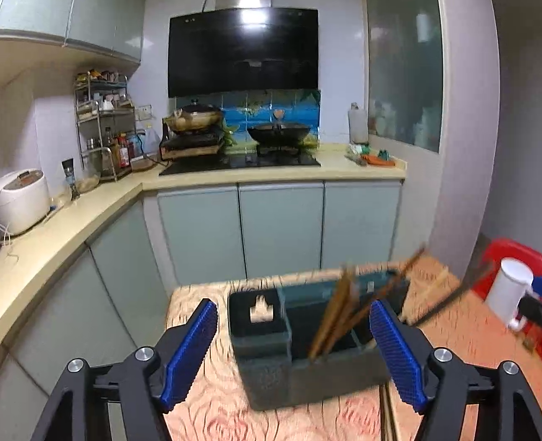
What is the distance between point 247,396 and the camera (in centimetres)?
25.8

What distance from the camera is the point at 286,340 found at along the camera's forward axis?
21.1 centimetres

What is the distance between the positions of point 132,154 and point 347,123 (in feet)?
4.263

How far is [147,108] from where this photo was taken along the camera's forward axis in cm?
138.1

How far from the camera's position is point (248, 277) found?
1255 millimetres

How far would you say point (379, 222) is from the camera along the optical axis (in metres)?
1.165

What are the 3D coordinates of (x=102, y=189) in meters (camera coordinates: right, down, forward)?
(-0.774, -0.153, 0.999)

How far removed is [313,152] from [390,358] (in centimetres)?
145.0

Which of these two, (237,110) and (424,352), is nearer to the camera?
(424,352)

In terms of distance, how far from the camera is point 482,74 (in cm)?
62.1

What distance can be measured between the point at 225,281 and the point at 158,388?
1.237 metres

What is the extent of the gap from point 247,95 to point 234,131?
0.770ft

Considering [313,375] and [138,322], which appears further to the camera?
[138,322]

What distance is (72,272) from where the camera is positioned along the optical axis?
1.793ft

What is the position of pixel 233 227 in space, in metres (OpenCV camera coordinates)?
(-0.166, 0.031, 1.139)

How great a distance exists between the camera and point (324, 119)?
1.490m

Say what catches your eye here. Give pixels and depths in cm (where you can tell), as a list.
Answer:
- rice cooker (20, 199)
- dark grey utensil holder (313, 375): 24.5 cm
- L-shaped counter (83, 220): 66.7 cm

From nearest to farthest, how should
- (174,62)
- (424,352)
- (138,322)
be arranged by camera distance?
(424,352) → (138,322) → (174,62)
